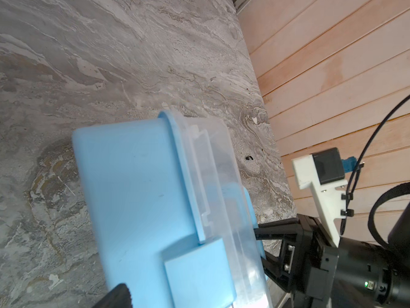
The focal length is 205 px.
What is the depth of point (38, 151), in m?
0.23
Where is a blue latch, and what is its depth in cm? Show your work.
Position in the image: (197, 275)
Opposite edges: (171, 291), (232, 276)
Apparent span = √((232 - 171)² + (291 - 276)²) = 63 px
Real span ≈ 4.7 cm
Depth = focal length · real span / apparent span = 205 · 4.7 / 63 = 15.3 cm
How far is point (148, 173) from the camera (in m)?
0.16
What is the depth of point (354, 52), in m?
0.48
